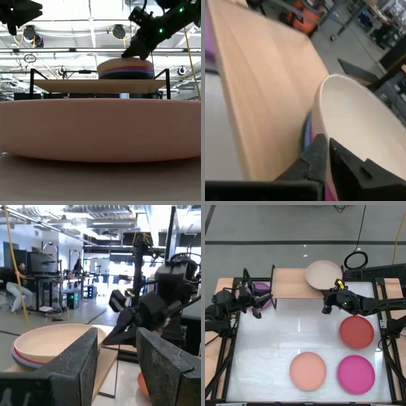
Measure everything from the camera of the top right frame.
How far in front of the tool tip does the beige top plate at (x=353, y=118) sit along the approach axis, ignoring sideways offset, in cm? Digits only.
12.3
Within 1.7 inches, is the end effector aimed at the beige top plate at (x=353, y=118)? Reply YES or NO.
NO
